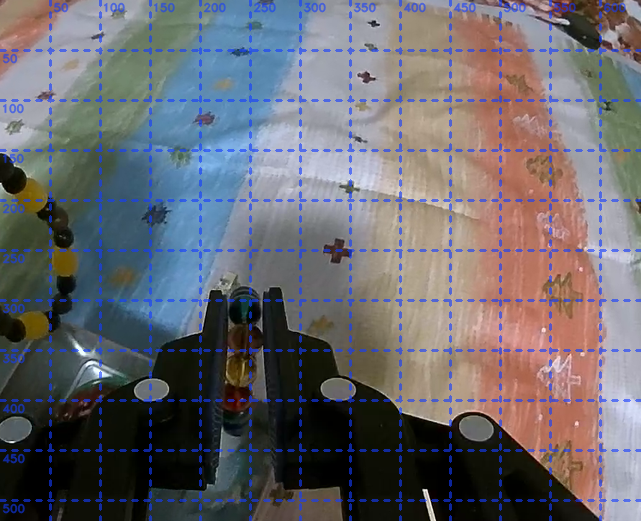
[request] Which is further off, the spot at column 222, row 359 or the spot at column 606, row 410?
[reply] spot at column 606, row 410
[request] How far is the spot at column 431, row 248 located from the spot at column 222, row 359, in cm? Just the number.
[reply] 25.1
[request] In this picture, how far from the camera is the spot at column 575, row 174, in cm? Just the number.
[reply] 38.8
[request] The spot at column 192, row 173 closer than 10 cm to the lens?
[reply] No
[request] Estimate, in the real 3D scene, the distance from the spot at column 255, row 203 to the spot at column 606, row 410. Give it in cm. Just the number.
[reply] 31.6
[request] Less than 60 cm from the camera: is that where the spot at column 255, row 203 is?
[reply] Yes
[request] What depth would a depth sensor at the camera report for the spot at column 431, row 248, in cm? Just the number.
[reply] 32.2
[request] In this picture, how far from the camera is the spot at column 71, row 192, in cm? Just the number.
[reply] 31.2
